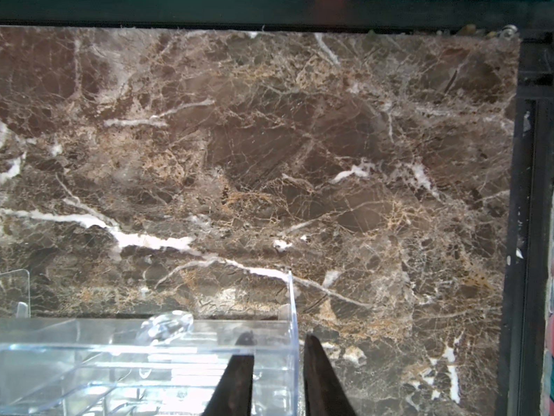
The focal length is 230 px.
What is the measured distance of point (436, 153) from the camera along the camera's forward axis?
0.548 ft

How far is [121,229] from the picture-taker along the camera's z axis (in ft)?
0.571

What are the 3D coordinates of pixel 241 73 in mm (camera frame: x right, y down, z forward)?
(-26, -90, 171)

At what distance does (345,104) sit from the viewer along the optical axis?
0.169 metres

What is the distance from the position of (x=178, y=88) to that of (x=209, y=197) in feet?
0.253

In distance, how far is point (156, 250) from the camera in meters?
0.173

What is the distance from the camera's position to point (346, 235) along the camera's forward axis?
169 mm

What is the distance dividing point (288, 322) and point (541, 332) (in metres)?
0.195

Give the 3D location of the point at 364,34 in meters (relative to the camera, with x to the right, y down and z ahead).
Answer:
(0.062, -0.114, 0.169)

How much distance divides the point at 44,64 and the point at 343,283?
26.7cm

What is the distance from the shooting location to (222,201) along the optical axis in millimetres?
172

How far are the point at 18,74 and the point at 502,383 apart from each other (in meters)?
0.418

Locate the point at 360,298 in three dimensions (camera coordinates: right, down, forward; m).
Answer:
(0.060, 0.061, 0.169)

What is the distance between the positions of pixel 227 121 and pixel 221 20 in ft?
0.232

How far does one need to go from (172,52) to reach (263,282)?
16.9cm

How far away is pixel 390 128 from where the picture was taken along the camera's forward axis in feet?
0.551

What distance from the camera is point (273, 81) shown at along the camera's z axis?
0.559 feet

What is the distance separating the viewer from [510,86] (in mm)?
166
